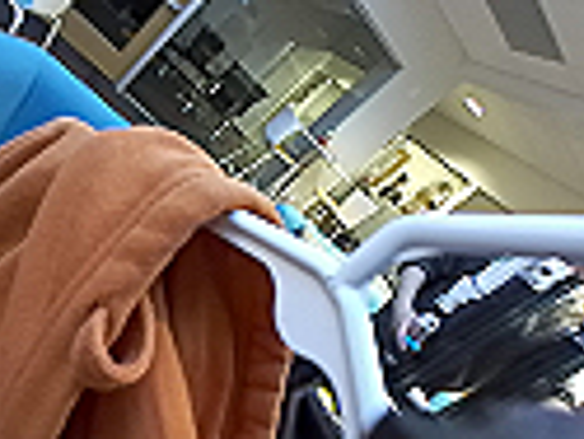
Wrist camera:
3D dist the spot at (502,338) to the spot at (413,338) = 23 cm
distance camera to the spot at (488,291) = 117 cm
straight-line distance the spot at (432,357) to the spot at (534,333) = 28 cm
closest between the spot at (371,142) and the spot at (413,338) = the spot at (413,338)
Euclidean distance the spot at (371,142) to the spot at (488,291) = 288 cm
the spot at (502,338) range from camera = 119 cm
